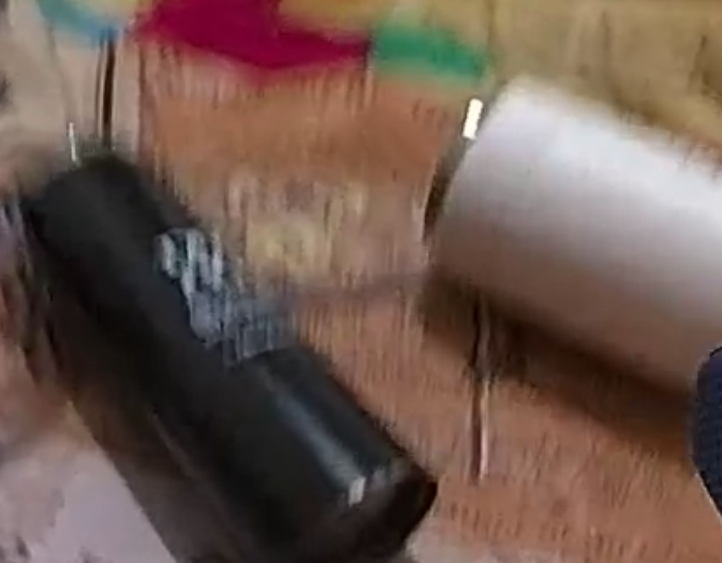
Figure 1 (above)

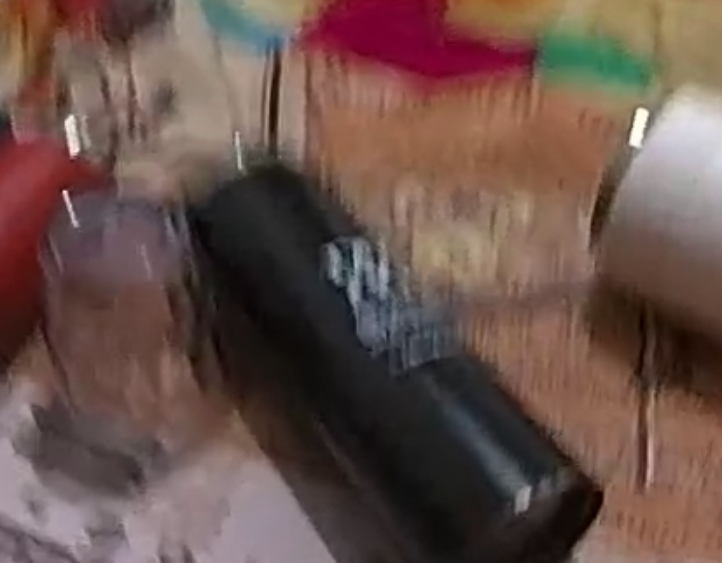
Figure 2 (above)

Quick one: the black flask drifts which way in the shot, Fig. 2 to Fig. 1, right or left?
left
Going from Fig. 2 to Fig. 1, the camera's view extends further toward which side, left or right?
right
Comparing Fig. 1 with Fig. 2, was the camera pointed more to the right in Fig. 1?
yes
